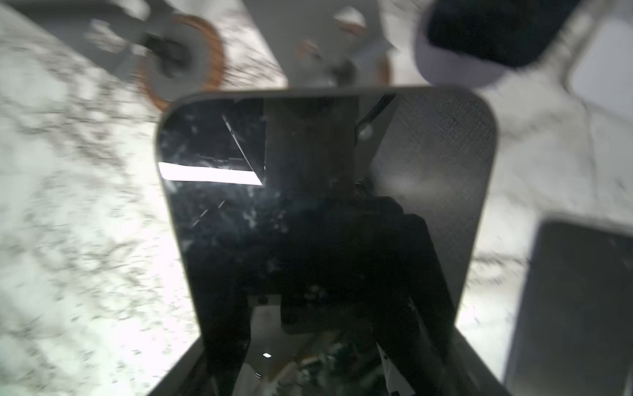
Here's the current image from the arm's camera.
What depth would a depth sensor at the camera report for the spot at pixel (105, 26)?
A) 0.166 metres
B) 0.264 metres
A)
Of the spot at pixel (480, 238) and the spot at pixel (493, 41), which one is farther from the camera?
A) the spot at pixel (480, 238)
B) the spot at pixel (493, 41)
A)
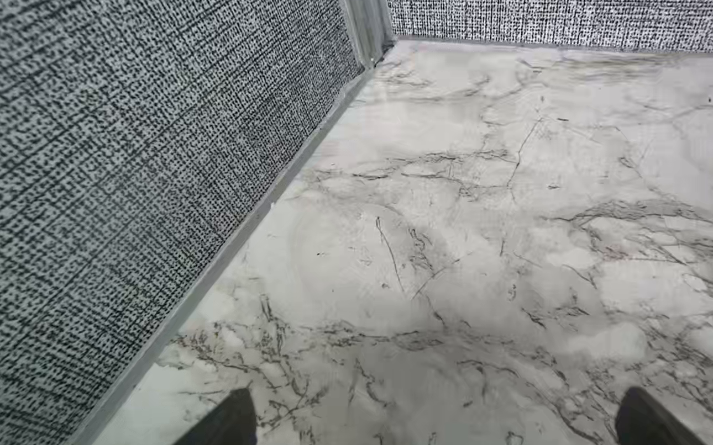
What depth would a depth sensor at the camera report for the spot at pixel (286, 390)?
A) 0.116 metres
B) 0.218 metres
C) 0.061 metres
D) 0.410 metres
B)
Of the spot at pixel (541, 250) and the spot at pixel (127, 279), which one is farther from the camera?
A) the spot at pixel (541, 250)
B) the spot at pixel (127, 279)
B)
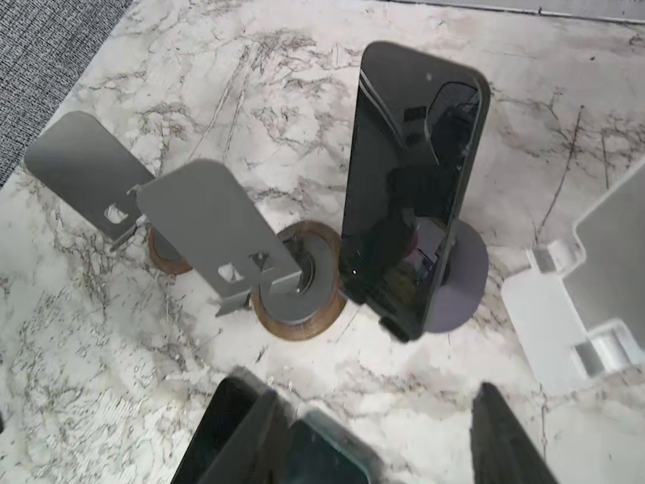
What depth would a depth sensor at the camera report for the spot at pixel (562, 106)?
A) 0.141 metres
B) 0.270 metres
B)
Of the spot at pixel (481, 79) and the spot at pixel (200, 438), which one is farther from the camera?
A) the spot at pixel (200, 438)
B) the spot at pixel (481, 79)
A)
